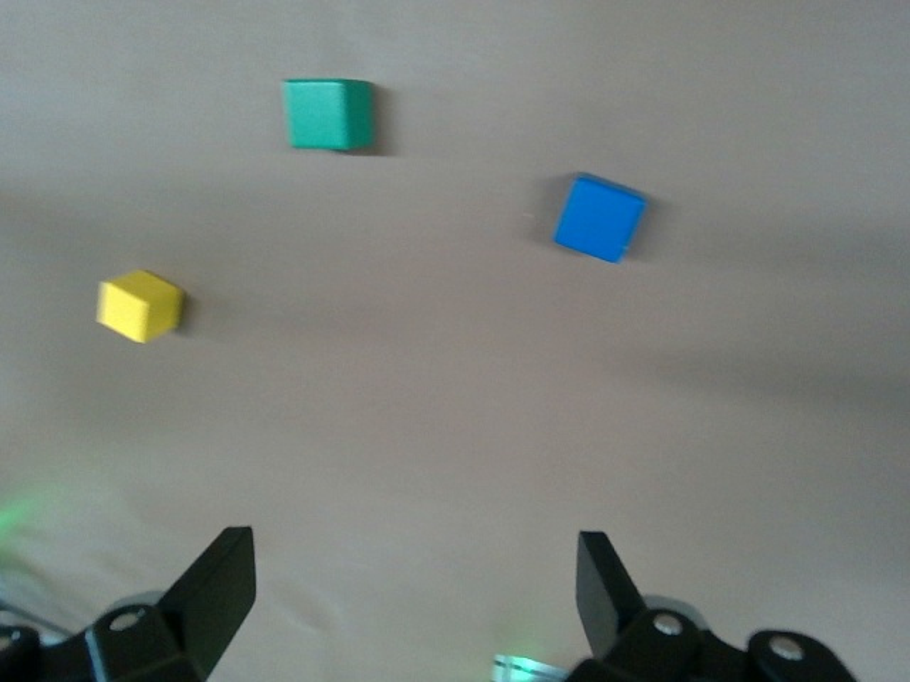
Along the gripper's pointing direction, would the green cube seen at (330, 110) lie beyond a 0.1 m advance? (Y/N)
Y.
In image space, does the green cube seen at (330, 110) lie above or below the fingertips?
In the photo, the green cube seen at (330, 110) is above the fingertips.
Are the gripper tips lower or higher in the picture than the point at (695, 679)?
The gripper tips are higher in the picture.
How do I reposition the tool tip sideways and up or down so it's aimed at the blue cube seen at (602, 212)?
The horizontal and vertical correction to target the blue cube seen at (602, 212) is 0.115 m right and 0.126 m up.
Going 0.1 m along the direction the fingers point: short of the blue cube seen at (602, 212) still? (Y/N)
Y.
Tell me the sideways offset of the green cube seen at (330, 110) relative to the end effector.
The lateral move that lines the hand up with the green cube seen at (330, 110) is 0.082 m left.
